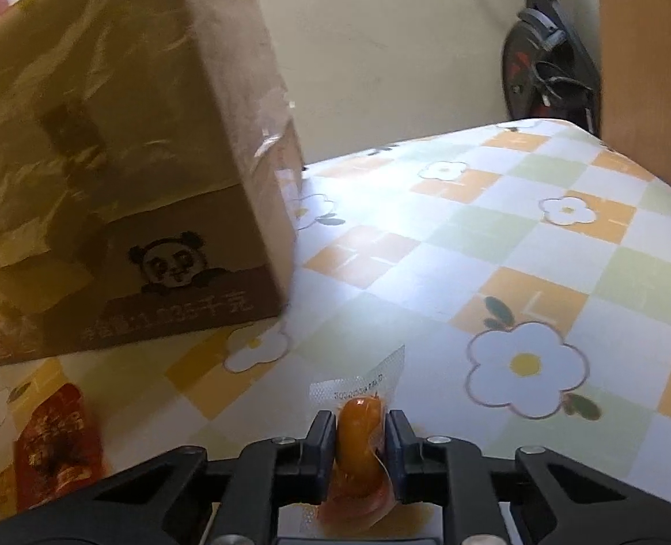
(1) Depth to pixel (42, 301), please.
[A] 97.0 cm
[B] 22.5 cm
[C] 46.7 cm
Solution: B
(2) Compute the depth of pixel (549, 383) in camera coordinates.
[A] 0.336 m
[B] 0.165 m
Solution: B
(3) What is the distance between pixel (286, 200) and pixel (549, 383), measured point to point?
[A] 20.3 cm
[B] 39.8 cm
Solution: A
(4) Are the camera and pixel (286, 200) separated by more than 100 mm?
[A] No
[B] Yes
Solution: B
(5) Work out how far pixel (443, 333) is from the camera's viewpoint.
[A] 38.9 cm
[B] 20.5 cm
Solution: B
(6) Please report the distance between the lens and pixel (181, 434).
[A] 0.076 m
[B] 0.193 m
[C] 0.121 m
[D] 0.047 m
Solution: B
